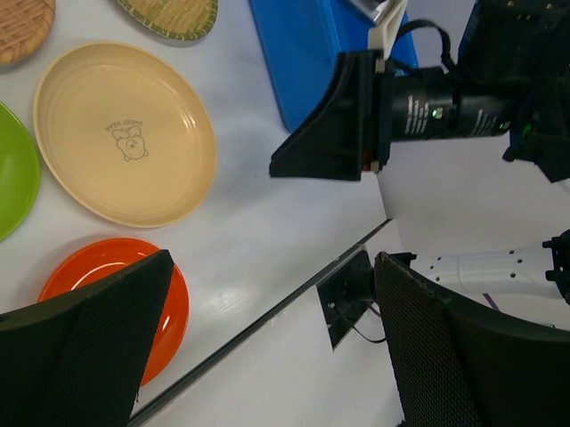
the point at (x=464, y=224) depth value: 79.8 cm
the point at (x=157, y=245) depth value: 39.6 cm
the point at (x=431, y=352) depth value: 8.7 cm
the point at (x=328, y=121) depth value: 28.5 cm
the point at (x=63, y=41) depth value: 34.5 cm
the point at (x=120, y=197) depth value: 36.7 cm
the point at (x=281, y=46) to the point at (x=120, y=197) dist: 34.8 cm
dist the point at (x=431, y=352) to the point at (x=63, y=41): 42.1 cm
